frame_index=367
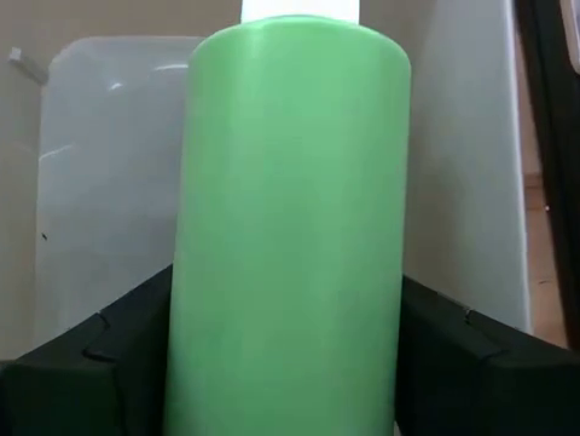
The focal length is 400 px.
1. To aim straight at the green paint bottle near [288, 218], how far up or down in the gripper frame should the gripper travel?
Up by 3.1 cm.
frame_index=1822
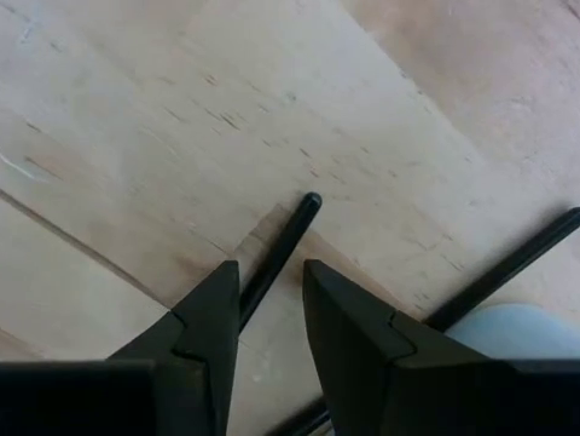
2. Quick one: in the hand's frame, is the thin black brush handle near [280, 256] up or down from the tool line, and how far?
Up by 0.8 cm.
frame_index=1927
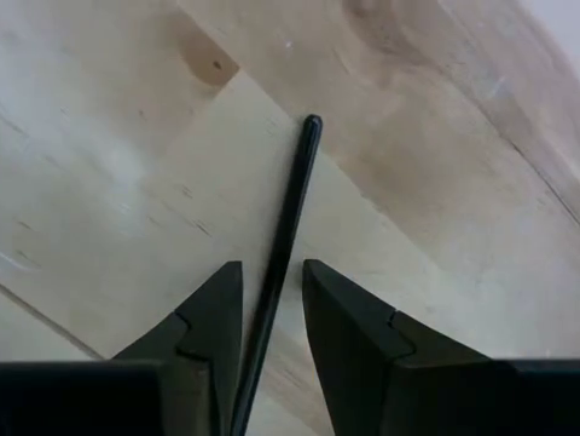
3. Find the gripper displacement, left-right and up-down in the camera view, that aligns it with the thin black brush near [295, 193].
Right by 0.3 cm, up by 2.5 cm.
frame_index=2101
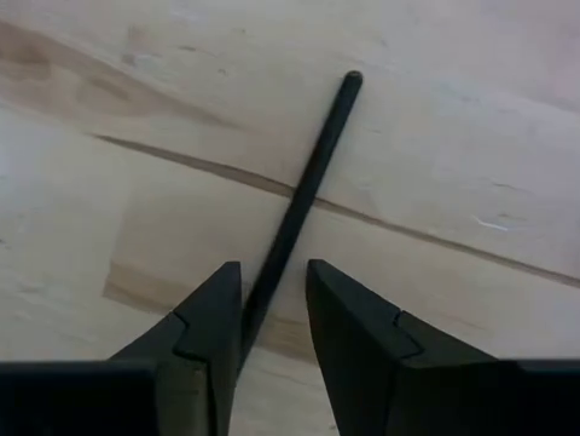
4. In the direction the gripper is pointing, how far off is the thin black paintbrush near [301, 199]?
Around 0.7 cm.
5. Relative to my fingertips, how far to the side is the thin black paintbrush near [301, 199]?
Right by 0.5 cm.
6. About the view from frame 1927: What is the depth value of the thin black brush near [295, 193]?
Around 10.7 cm.
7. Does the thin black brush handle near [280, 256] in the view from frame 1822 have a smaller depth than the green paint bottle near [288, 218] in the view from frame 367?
No.
